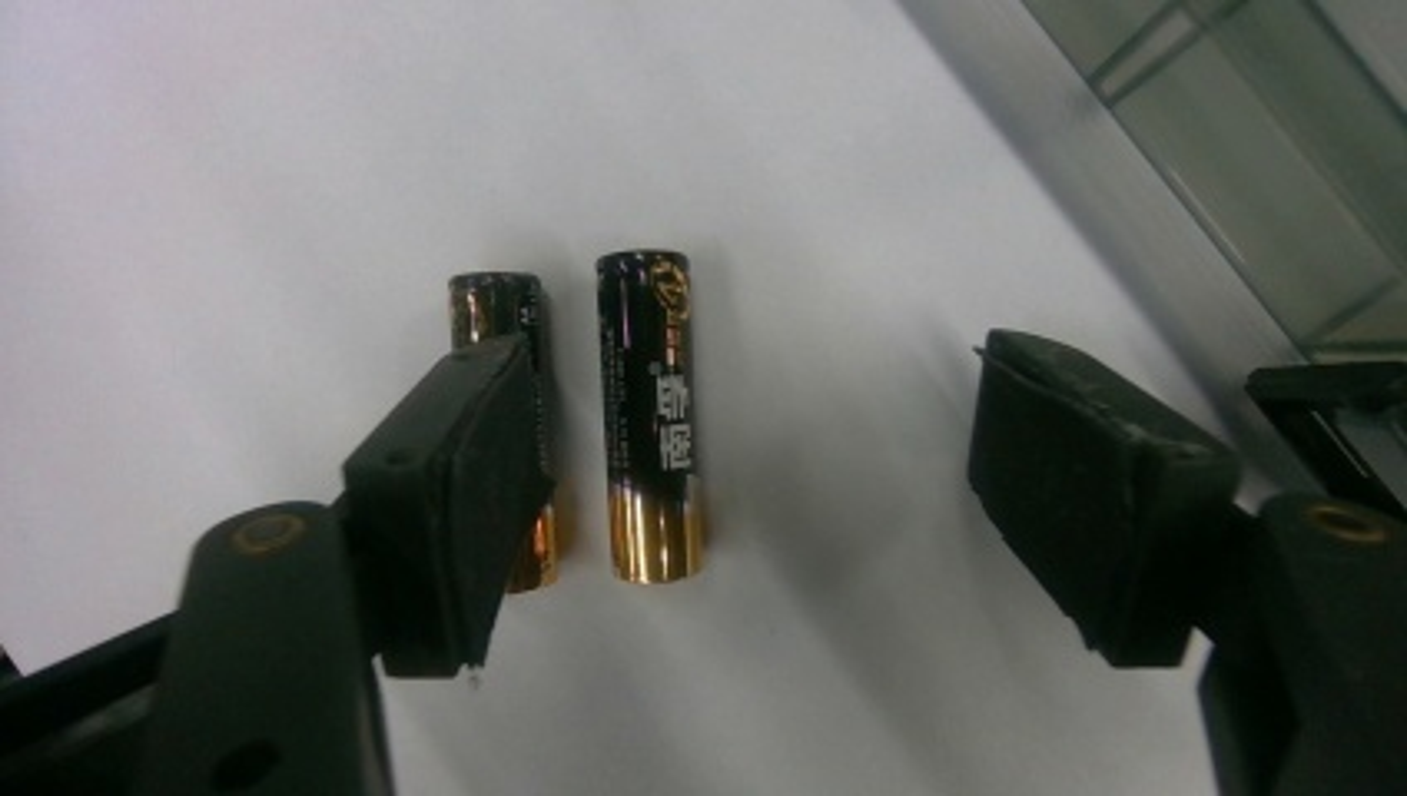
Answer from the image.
**Estimate the black-and-gold battery at [642, 276]'s real width, not how big it looks in the image. Tell me briefly.**
It measures about 1.3 cm.

**Let me know the length of the black-and-gold battery at [642, 276]. Tell me briefly.**
It measures roughly 4.9 cm.

**what depth is the black-and-gold battery at [642, 276] at
Tell me briefly.**
I'd say 10.4 cm.

